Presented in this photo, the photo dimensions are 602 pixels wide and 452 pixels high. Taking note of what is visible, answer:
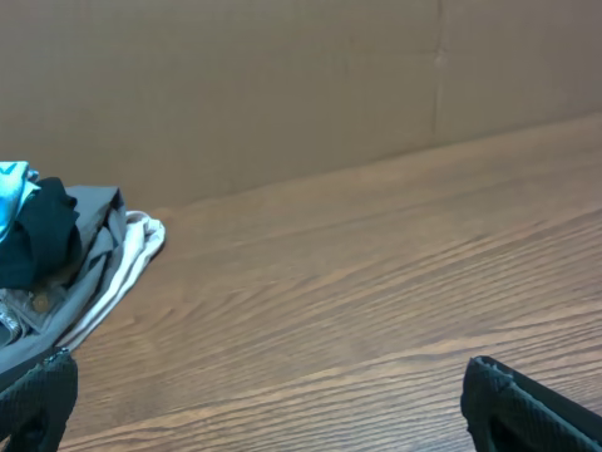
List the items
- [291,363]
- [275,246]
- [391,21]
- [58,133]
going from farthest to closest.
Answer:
[391,21]
[58,133]
[275,246]
[291,363]

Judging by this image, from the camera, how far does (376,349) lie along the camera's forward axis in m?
0.32

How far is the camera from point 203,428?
276 millimetres

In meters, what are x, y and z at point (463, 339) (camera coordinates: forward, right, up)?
(0.323, 0.125, -0.088)

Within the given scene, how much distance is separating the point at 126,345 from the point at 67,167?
0.31m

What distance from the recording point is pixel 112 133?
53.3 centimetres

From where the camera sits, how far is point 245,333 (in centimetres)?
35.3

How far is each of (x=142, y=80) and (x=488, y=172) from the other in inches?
18.81

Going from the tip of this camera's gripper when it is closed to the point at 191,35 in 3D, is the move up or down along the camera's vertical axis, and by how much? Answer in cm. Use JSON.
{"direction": "up", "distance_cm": 27.3}

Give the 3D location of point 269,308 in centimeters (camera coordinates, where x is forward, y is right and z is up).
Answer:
(37.9, -3.0, -7.7)

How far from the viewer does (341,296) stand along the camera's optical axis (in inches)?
15.05

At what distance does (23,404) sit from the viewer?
0.236 ft

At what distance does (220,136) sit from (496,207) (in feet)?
1.21

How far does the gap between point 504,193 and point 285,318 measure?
0.33m

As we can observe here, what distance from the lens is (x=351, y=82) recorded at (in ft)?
1.94

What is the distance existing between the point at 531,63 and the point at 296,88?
38.5 cm

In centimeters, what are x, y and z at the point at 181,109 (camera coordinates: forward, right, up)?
(54.3, -16.3, 15.8)

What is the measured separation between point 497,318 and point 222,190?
0.41 metres

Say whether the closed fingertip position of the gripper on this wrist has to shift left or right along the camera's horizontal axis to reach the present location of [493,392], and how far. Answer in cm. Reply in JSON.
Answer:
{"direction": "right", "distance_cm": 4.7}

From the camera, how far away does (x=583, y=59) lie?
687 mm

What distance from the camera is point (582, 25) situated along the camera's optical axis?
25.90 inches

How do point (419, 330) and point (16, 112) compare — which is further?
point (16, 112)

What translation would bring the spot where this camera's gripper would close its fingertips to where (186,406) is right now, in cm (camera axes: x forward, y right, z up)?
(19.8, -7.7, -9.8)

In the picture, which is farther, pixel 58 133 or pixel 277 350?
pixel 58 133

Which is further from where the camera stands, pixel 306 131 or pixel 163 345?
pixel 306 131

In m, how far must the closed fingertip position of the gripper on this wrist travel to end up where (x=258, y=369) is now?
0.24

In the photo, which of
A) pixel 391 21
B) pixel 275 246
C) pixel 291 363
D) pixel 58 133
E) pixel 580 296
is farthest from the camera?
pixel 391 21
